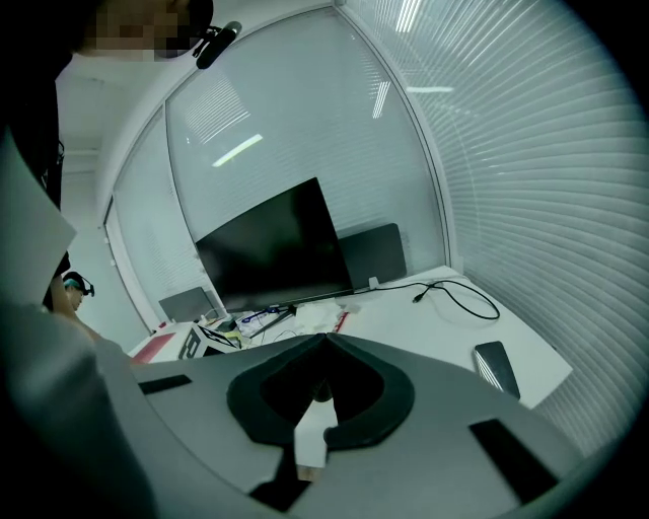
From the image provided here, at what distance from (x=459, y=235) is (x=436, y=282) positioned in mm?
226

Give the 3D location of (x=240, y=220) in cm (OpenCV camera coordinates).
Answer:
(-30.1, -13.0, 49.3)

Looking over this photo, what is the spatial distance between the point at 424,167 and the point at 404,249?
364 mm

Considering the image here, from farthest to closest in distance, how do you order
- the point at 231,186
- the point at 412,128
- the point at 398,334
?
the point at 231,186 > the point at 412,128 > the point at 398,334

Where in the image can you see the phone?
[498,368]

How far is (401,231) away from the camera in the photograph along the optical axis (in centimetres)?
61.2

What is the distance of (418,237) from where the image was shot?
1.993 feet

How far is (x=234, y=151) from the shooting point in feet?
1.933

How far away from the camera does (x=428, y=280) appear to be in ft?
1.828

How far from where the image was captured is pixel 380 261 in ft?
2.010

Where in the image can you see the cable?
[462,295]

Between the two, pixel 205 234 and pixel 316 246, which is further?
pixel 205 234

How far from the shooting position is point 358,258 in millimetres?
625

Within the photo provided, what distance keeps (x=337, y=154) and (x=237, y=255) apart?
0.564 metres

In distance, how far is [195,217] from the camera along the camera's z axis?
2.358ft

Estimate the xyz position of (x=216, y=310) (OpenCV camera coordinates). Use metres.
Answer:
(-0.737, 0.362, 0.871)

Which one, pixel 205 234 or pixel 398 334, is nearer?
pixel 398 334

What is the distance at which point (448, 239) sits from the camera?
0.574m

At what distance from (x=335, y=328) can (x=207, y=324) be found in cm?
90.3
